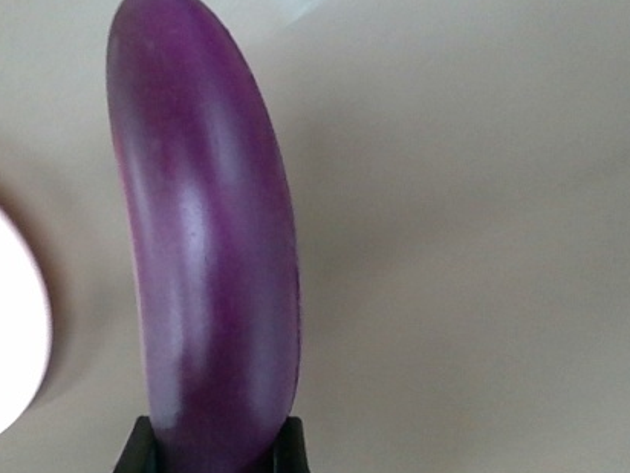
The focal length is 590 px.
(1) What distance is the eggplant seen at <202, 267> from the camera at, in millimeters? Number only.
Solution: 129
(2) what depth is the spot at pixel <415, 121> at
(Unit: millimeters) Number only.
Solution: 311
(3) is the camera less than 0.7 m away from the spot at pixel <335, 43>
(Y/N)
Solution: Y
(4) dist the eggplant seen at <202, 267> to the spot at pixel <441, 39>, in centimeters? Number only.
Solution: 21.6
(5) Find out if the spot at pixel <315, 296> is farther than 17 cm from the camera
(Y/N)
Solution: Y
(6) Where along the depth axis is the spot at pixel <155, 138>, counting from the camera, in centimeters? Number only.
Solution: 12.7
